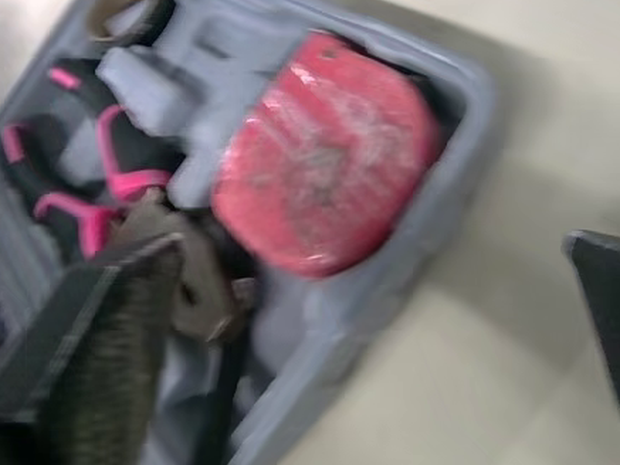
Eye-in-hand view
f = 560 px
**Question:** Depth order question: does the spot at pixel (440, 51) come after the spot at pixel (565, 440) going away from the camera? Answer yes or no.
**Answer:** Yes

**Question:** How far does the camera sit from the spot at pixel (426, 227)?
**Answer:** About 4.5 inches

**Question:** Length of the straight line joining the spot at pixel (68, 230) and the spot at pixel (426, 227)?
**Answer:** About 4.9 inches

